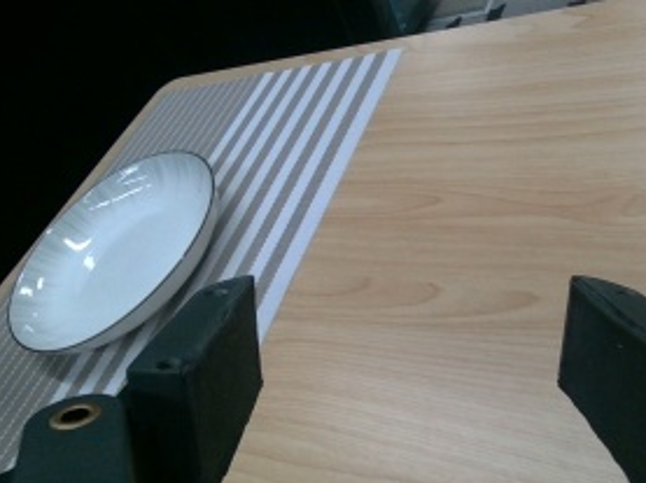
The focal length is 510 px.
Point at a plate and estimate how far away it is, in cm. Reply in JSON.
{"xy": [117, 250], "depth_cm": 41.5}
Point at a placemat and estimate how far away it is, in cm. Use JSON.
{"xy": [274, 124], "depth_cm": 42.8}
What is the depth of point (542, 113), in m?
0.306
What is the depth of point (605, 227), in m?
0.246
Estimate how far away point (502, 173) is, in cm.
29.2
